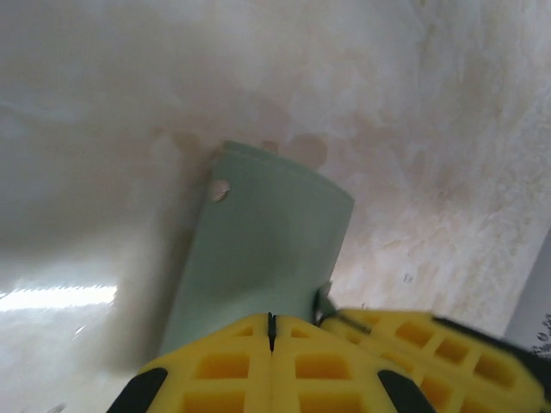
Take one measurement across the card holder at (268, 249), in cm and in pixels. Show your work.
Physical size ≈ 5.2 cm
Edges: (191, 246), (322, 284)
Size in the image = √((322 - 191)² + (284 - 246)²) = 136 px
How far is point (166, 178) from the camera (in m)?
0.114
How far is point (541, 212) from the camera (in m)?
0.472
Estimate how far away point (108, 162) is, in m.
0.101
